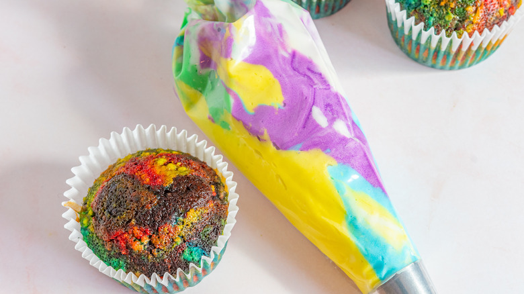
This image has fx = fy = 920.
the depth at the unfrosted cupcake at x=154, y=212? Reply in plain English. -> The unfrosted cupcake at x=154, y=212 sits 357 mm from the camera.
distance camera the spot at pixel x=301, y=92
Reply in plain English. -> The z-distance from the camera to the spot at pixel x=301, y=92 is 376 mm.
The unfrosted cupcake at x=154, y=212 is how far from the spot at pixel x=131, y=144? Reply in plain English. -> Measured in 3D, the distance from the spot at pixel x=131, y=144 to the unfrosted cupcake at x=154, y=212 is 54 mm.
